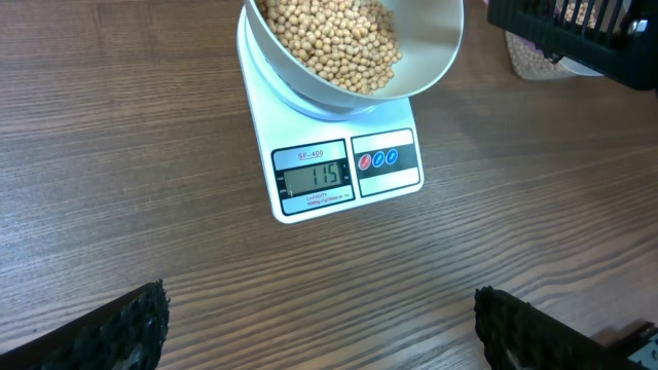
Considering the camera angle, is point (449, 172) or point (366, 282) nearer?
point (366, 282)

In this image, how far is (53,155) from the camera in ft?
0.775

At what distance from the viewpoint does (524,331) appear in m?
0.077

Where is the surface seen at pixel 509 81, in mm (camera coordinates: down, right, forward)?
(-129, 221, 409)

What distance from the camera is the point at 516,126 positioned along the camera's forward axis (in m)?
0.404

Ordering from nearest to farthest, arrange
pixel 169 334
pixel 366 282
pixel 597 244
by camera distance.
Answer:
pixel 169 334 < pixel 366 282 < pixel 597 244

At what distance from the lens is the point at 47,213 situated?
0.231m

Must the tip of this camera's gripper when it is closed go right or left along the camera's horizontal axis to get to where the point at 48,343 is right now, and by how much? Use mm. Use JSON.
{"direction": "left", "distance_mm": 51}

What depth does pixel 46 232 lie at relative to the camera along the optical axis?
0.752 feet

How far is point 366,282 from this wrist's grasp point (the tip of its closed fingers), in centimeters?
22.4

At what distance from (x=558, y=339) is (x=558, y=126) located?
1.497ft

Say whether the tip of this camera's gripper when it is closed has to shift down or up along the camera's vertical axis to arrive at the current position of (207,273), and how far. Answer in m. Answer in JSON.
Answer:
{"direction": "down", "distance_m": 0.036}

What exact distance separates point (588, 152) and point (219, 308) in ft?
1.623

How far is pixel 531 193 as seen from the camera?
39.8cm

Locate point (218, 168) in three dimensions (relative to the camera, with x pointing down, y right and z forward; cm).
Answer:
(-1.5, -9.2, 27.5)

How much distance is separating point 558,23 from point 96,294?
32.6 centimetres

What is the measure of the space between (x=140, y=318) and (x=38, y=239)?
211 millimetres

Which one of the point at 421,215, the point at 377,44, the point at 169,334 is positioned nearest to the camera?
the point at 169,334

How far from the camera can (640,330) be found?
430 millimetres

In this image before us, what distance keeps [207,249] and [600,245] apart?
48.2 cm

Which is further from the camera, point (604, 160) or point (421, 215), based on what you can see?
point (604, 160)

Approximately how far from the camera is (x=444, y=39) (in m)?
0.260

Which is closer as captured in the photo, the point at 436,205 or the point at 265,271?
the point at 265,271

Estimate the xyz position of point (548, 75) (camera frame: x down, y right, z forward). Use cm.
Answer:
(-13.0, 25.6, 38.8)

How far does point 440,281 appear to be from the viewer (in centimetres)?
33.8

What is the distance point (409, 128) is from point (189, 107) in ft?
0.649

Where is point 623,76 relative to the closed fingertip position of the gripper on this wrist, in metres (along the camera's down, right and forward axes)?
(-0.082, 0.130, 0.050)
